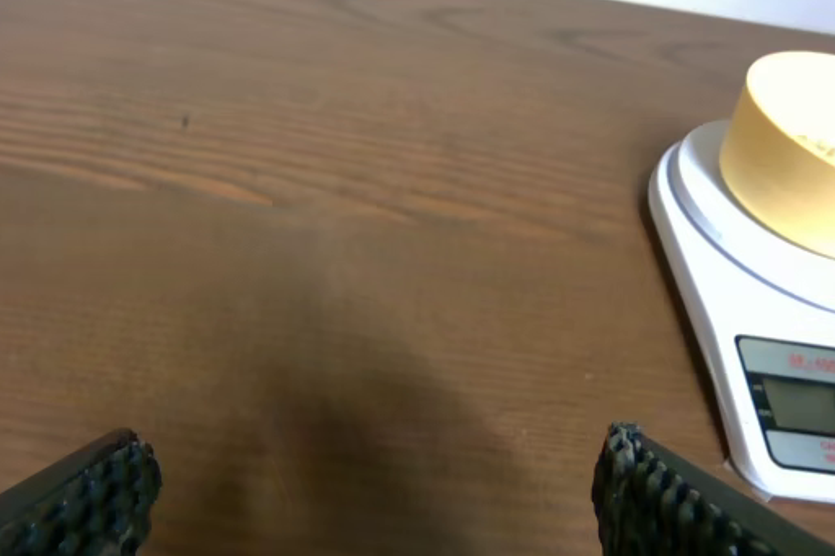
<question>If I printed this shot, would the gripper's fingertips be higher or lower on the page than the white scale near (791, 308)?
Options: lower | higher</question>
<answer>lower</answer>
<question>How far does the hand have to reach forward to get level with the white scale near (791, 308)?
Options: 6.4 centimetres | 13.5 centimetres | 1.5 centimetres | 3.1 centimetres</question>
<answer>13.5 centimetres</answer>
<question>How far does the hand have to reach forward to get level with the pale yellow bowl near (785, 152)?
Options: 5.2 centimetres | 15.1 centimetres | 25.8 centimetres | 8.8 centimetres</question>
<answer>15.1 centimetres</answer>
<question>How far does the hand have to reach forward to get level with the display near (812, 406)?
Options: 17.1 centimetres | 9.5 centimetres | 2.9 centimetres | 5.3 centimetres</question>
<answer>9.5 centimetres</answer>
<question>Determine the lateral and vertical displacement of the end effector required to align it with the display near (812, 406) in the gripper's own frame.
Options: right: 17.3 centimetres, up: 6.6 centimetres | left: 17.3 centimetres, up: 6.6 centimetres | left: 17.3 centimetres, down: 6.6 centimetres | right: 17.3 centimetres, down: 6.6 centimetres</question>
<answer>right: 17.3 centimetres, down: 6.6 centimetres</answer>
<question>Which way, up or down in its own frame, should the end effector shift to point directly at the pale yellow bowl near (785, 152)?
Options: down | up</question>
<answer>up</answer>
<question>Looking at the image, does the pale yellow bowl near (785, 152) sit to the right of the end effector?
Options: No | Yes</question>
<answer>Yes</answer>
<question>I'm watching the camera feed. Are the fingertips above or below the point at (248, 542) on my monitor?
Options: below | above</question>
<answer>above</answer>
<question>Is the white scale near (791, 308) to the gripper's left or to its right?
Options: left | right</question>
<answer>right</answer>
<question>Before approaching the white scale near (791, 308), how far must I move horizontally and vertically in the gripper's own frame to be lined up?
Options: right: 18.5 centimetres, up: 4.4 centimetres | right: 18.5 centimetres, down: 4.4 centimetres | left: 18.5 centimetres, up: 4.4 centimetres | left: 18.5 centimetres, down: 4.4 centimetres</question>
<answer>right: 18.5 centimetres, down: 4.4 centimetres</answer>
